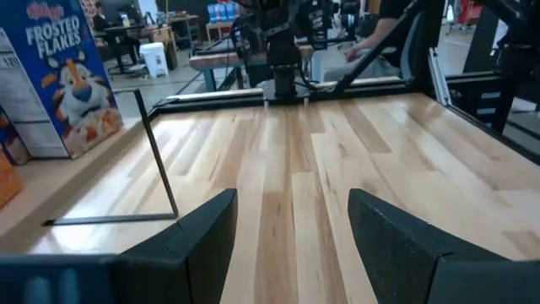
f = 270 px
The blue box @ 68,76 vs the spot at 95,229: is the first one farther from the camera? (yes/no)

no

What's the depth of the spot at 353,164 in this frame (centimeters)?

about 45.0 centimeters

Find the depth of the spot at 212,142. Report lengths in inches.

about 23.0 inches

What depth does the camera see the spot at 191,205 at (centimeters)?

about 39.7 centimeters

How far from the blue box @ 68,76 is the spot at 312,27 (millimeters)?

about 409 millimeters

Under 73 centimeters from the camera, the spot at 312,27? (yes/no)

yes

